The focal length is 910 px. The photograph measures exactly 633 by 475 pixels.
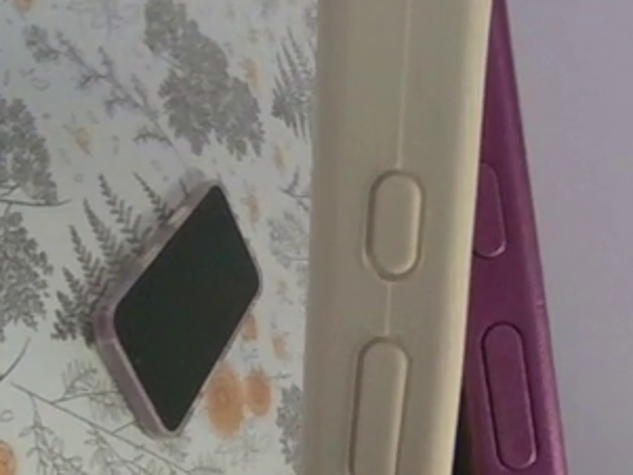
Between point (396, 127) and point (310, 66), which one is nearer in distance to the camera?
point (396, 127)

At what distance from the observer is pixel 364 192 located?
0.06 metres

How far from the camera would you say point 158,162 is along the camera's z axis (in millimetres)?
483

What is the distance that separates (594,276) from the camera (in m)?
0.76

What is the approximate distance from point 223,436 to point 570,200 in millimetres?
415

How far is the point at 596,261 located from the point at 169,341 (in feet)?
1.47

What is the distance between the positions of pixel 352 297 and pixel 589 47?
76.4 centimetres

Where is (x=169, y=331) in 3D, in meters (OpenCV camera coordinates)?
(-0.071, 0.046, 0.439)

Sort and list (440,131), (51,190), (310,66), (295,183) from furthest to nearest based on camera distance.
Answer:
(310,66) > (295,183) > (51,190) > (440,131)

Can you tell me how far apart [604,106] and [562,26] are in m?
0.08

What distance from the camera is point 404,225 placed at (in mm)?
64

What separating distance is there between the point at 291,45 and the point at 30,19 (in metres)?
0.29

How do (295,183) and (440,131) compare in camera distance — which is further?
(295,183)

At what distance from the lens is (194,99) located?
0.54m

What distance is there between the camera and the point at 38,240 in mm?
386

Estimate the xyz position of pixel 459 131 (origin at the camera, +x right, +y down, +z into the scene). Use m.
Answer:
(0.010, -0.007, 0.063)

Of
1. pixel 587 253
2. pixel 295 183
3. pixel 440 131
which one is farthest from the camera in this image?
pixel 587 253

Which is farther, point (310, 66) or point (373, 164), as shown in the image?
point (310, 66)

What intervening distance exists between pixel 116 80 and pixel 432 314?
0.42 m

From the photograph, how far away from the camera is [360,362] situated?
2.55 inches

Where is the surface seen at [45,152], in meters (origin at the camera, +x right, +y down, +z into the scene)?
(-0.117, -0.036, 0.402)

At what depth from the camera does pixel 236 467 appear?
492mm

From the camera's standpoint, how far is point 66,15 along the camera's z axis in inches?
17.19
